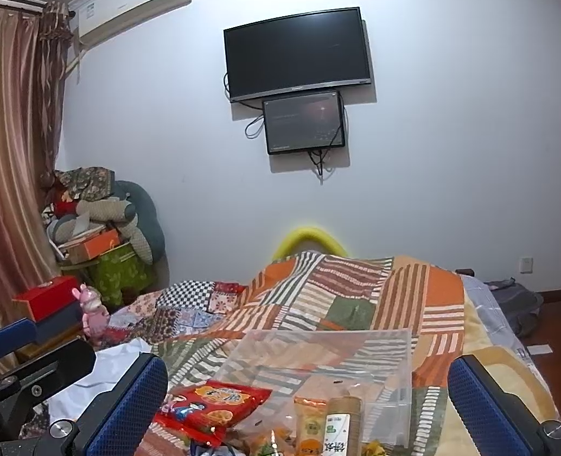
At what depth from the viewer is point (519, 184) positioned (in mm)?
1473

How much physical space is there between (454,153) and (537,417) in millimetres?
1521

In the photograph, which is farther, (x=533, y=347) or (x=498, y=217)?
(x=498, y=217)

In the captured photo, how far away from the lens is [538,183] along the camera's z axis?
144.0 cm

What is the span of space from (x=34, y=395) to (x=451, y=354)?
24.40 inches

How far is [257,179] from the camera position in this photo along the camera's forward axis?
180.3 centimetres

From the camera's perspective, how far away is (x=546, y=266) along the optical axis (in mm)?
1521

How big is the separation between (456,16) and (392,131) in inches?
31.35

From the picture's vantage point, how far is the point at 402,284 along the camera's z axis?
2.752 ft

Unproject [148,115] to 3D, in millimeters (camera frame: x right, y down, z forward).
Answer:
(-804, -699, 1865)

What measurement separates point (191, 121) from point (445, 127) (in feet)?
4.511

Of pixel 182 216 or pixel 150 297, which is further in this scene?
pixel 182 216

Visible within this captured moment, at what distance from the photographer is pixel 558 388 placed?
0.909 metres

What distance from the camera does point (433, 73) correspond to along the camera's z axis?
1.470 m

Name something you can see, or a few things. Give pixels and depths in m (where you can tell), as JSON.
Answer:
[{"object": "clear plastic box", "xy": [332, 367]}, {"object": "red packet", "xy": [210, 408], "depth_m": 0.303}, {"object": "tall brown biscuit roll", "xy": [340, 441], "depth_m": 0.259}]

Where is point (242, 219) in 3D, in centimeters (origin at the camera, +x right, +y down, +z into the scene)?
(-21.3, -4.8, 186.7)

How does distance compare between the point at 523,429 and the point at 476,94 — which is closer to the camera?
the point at 523,429

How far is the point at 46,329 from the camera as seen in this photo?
3.310ft
